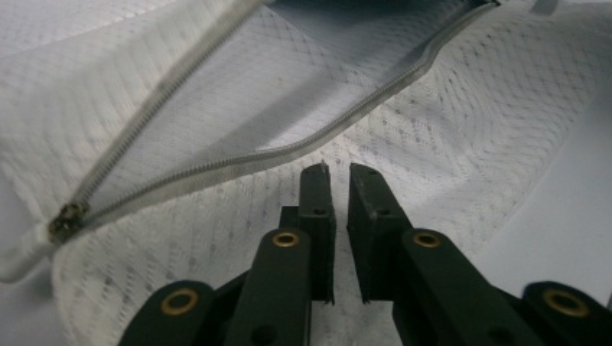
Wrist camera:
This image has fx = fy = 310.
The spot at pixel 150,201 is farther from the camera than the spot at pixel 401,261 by 3.7cm.
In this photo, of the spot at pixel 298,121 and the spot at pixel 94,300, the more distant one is the spot at pixel 298,121.
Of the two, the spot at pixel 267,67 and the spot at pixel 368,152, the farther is the spot at pixel 267,67.
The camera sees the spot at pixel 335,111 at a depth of 13.4cm.
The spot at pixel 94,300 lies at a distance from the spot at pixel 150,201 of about 3.1cm.
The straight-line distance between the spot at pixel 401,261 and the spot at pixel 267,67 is 11.4cm.
